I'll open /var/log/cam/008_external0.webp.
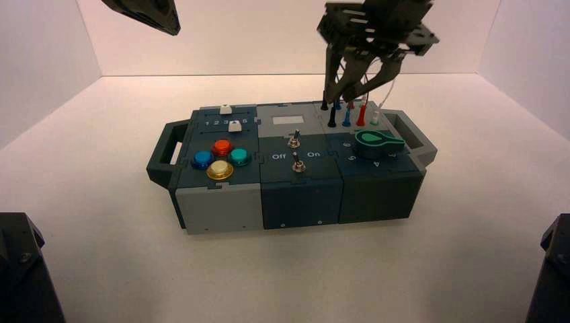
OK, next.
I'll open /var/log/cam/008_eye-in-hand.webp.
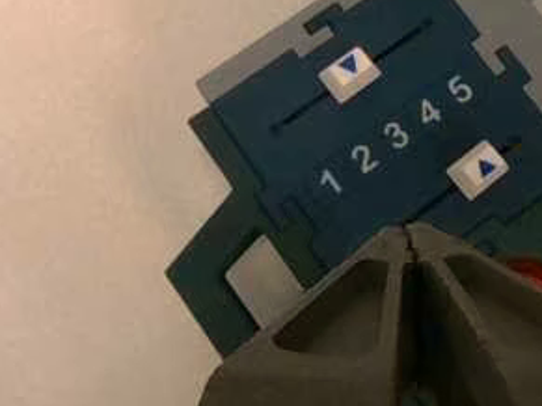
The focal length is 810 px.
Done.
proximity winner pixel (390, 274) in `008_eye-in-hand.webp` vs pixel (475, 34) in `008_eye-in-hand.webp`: Pixel (390, 274) in `008_eye-in-hand.webp`.
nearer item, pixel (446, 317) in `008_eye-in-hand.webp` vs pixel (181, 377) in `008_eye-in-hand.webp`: Pixel (446, 317) in `008_eye-in-hand.webp`.
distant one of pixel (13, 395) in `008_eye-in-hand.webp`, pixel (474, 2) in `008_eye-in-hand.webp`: Pixel (13, 395) in `008_eye-in-hand.webp`.
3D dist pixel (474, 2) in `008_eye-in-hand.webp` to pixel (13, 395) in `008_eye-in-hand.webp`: 26.2 cm.
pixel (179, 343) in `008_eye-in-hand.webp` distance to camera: 37.8 cm.
